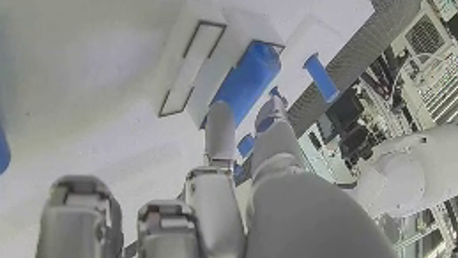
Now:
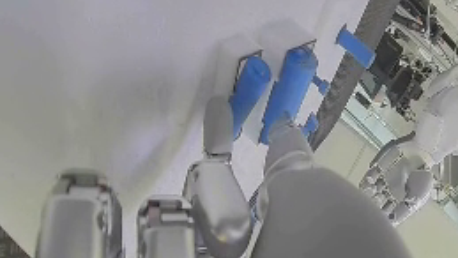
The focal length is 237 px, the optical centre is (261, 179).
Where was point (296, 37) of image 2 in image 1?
[265, 33]
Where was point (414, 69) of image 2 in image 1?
[370, 131]
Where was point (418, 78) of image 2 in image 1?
[371, 141]
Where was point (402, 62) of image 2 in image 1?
[360, 121]
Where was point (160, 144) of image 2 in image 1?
[96, 76]
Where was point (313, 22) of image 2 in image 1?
[287, 32]
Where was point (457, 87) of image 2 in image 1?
[406, 154]
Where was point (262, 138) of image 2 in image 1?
[205, 123]
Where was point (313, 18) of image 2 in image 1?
[288, 29]
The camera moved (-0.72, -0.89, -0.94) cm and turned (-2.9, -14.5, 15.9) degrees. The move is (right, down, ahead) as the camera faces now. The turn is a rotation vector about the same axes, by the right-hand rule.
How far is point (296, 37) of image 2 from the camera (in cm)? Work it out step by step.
Match in image 1: (265, 33)
Lens distortion: too large to triangulate
Estimated depth ≈ 13.7 cm
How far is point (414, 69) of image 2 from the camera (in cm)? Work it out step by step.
Match in image 1: (370, 131)
Lens distortion: too large to triangulate
Estimated depth ≈ 154.7 cm
